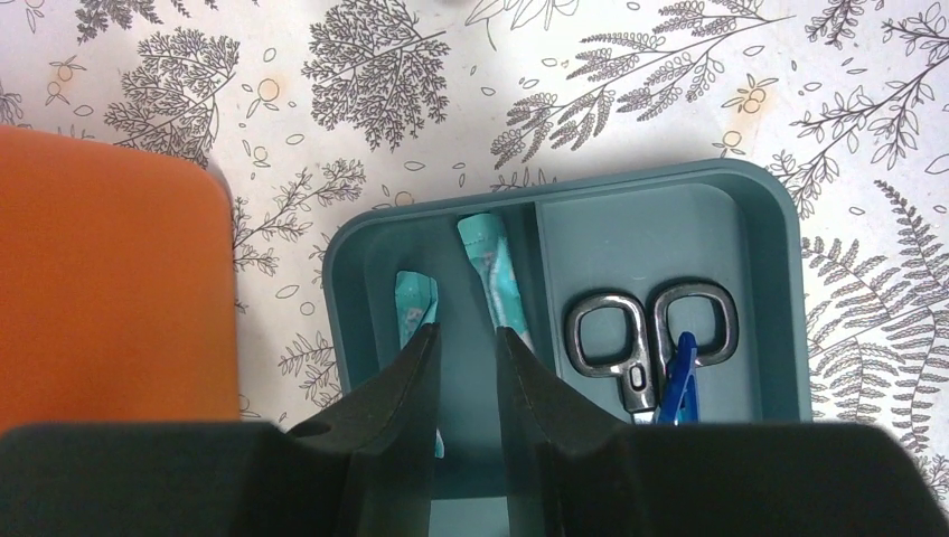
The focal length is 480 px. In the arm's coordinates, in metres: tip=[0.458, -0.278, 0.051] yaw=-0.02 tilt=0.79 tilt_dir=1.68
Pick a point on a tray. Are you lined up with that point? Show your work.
Tray: pixel (627, 232)
Where the gripper would land, going straight down: (484, 312)
Offset right in the picture ≈ 0.053 m
Offset up in the picture ≈ 0.032 m
Picture right, in the arm's axes = (cos(yaw), sin(yaw)) = (cos(-0.02), sin(-0.02)) = (1.000, -0.020)
Picture up, in the arm's axes = (-sin(yaw), cos(yaw)) = (0.020, 1.000)
Move = offset right × picture right + offset up × picture up = 0.053 × (1.000, -0.020) + 0.032 × (0.020, 1.000) = (0.054, 0.031) m
New position = tip + move = (0.458, -0.278) + (0.054, 0.031) = (0.512, -0.247) m
Length of the move = √(0.054² + 0.031²) = 0.062 m
Lined up (within 0.02 m)? 0.062 ≥ 0.02, so no
